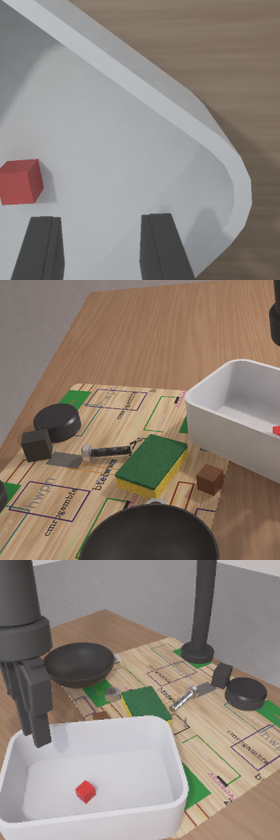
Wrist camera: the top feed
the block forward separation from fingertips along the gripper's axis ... 85 millimetres.
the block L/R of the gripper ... Left.
